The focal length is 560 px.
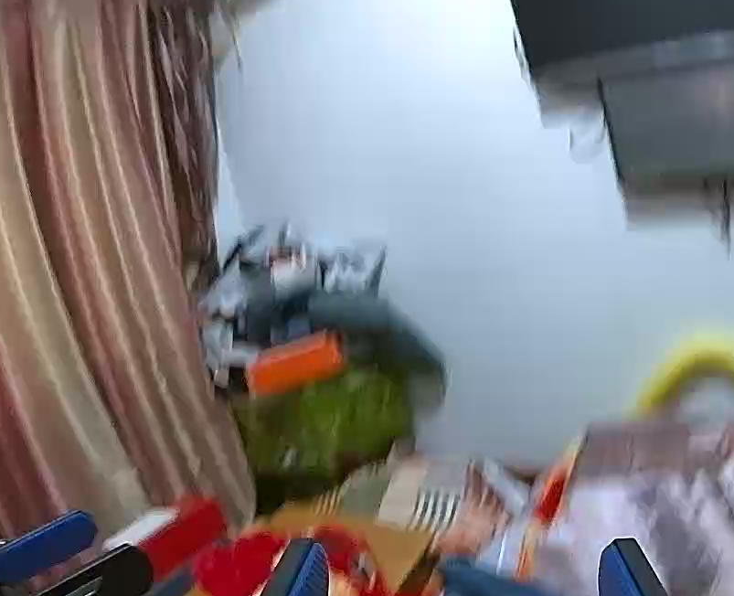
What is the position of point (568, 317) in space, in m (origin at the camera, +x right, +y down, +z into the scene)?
(0.540, 0.043, 1.458)

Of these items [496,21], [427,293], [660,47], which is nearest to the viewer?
[660,47]

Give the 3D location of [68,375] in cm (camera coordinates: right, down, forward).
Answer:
(-84.4, 17.1, 141.3)

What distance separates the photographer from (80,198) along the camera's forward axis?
1493 mm

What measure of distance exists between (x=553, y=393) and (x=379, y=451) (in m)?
0.53

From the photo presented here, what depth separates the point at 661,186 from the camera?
122.5cm

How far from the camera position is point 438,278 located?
169.7 centimetres

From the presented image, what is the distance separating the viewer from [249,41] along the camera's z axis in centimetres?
194.5

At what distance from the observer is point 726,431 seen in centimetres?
64.4

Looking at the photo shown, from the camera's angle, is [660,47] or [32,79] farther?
[32,79]

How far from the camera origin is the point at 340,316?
4.937ft

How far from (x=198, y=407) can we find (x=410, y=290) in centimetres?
73.6

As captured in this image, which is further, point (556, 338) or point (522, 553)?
point (556, 338)

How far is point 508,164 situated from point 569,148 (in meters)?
0.18

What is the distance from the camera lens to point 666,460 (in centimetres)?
63.8

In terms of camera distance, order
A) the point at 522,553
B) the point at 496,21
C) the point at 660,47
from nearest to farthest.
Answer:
the point at 522,553 < the point at 660,47 < the point at 496,21

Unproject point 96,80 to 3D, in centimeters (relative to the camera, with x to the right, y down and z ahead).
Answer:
(-85.5, -70.9, 153.2)

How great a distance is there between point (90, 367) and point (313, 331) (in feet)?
2.21

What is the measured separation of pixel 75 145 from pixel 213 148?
0.54m

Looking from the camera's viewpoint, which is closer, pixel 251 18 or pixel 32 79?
pixel 32 79

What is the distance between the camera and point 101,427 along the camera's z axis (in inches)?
57.44

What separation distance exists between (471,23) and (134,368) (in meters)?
1.33

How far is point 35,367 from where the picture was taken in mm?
1344
